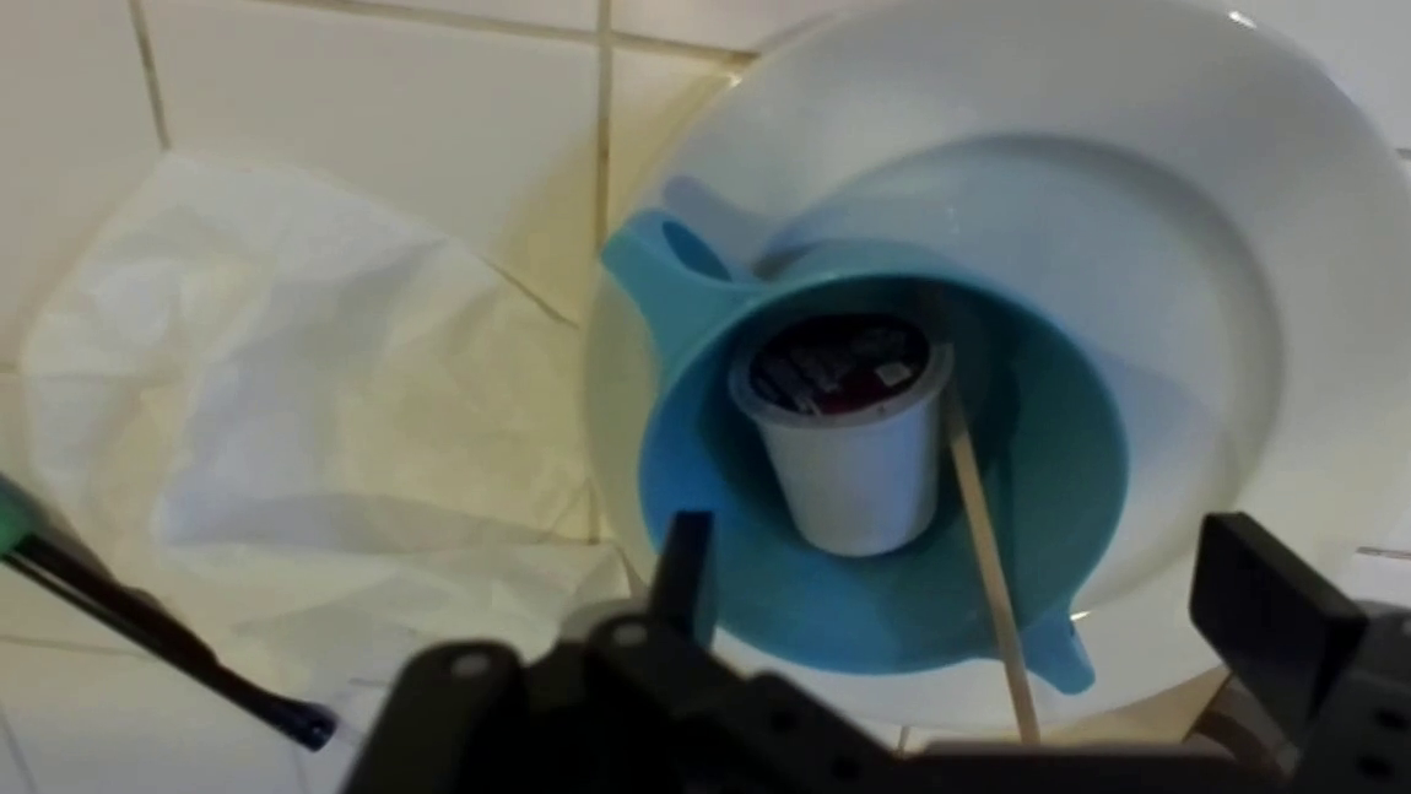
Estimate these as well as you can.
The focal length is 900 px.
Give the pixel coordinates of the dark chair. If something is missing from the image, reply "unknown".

unknown

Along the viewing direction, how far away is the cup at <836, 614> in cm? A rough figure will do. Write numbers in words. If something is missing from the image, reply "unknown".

twenty-one centimetres

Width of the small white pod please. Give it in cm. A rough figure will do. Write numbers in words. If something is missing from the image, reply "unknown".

four centimetres

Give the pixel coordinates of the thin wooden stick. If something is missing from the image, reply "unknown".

<983, 552>

